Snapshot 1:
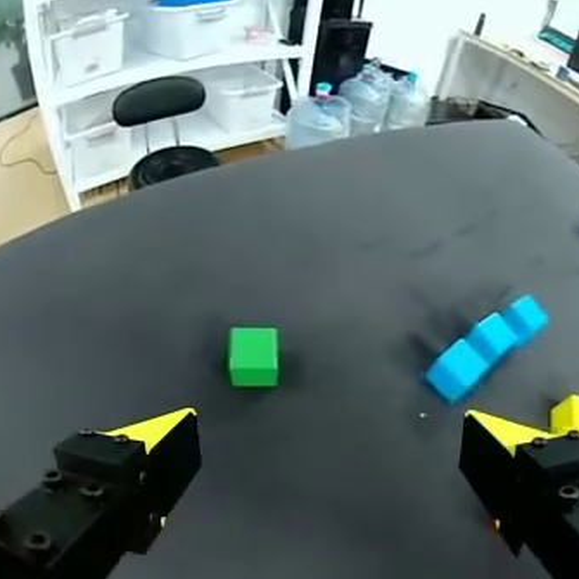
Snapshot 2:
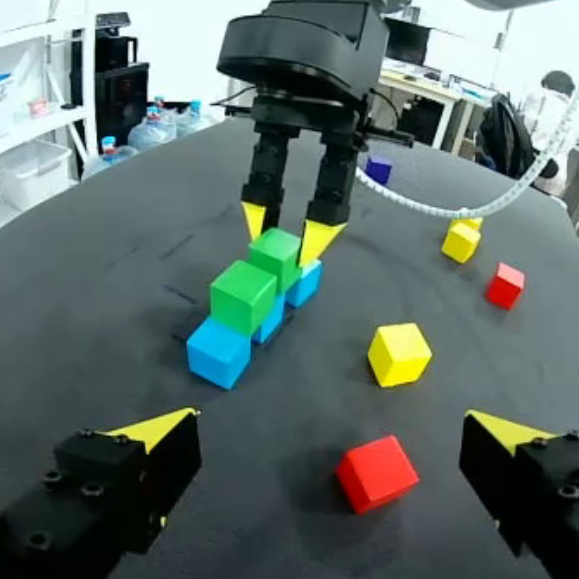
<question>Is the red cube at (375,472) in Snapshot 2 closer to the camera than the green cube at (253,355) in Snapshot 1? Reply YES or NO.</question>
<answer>YES</answer>
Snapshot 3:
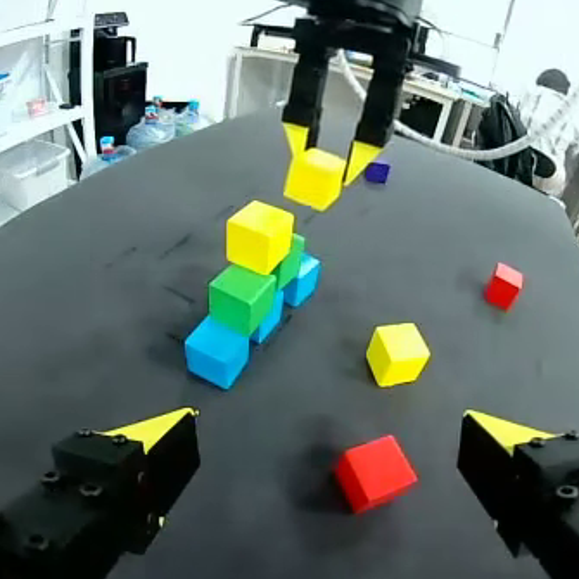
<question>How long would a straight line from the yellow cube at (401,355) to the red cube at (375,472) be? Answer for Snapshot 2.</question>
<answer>0.084 m</answer>
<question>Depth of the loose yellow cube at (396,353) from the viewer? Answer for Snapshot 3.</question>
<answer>0.232 m</answer>
